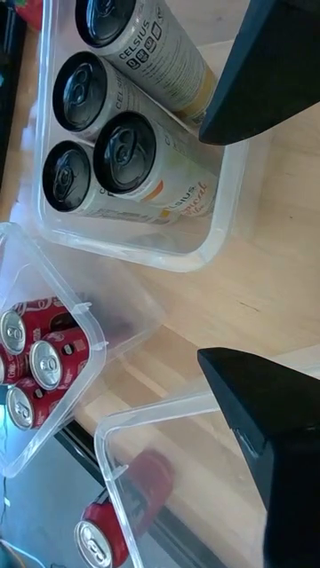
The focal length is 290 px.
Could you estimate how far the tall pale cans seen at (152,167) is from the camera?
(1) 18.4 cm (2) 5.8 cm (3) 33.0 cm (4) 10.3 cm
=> 1
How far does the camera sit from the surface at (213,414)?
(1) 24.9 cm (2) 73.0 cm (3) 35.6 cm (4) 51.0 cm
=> 3
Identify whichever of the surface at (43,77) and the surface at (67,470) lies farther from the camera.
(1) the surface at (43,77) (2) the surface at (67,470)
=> 2
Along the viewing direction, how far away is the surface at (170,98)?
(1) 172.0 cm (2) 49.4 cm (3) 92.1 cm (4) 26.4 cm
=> 4
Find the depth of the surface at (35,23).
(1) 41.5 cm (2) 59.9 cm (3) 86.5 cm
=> 1
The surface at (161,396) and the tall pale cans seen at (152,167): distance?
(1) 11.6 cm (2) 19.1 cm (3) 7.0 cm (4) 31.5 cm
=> 4
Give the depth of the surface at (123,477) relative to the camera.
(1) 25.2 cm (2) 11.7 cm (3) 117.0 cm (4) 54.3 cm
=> 1
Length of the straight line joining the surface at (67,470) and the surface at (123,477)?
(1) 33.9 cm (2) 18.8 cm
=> 1
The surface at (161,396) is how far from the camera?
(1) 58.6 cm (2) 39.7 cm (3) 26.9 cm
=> 2
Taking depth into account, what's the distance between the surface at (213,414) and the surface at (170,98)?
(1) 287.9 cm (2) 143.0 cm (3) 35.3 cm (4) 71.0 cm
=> 3
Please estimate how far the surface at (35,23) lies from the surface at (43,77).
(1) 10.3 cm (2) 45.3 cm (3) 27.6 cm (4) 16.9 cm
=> 3
